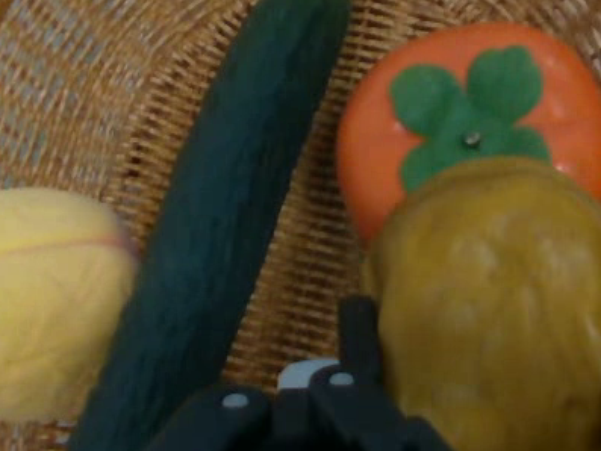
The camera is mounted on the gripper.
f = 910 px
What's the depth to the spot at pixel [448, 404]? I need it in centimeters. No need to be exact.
16 centimeters

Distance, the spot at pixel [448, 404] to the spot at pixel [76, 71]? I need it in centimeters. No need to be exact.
27 centimeters

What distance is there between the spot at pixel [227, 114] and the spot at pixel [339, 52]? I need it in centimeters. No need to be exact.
7 centimeters

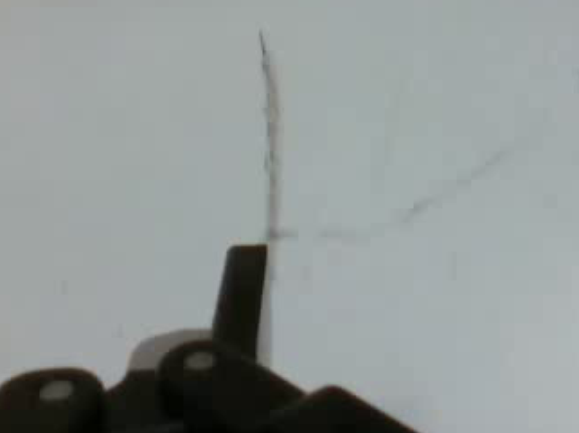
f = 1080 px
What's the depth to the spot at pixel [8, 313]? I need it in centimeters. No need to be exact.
32 centimeters

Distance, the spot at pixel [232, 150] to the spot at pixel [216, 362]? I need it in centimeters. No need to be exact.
21 centimeters

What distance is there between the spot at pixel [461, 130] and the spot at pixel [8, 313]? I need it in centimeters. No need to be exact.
15 centimeters

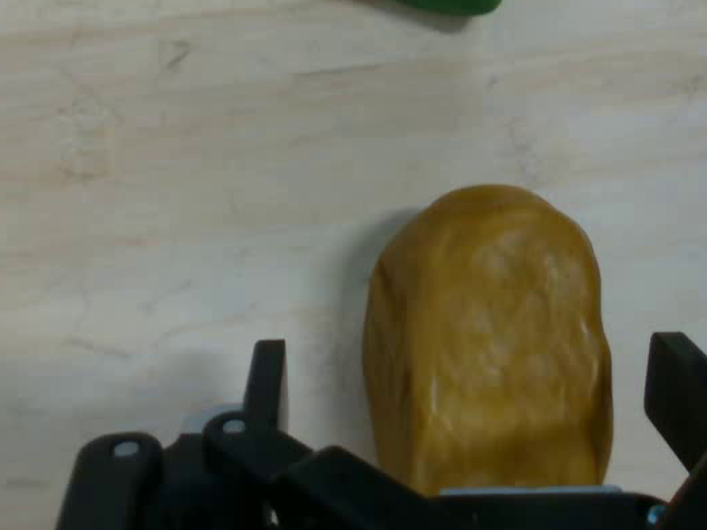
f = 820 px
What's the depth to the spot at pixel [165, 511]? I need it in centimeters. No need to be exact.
13 centimeters

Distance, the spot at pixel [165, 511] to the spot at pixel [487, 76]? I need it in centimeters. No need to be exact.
17 centimeters

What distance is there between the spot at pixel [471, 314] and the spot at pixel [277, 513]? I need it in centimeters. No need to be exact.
8 centimeters

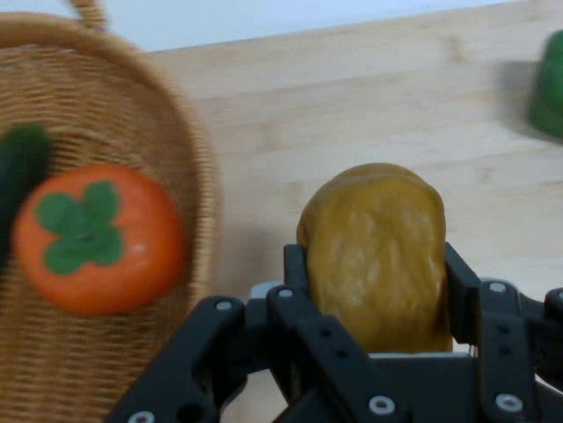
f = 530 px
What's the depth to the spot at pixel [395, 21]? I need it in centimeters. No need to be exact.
40 centimeters

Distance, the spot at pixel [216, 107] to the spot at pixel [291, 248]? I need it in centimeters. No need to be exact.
22 centimeters

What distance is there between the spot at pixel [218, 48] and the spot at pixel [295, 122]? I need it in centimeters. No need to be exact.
9 centimeters

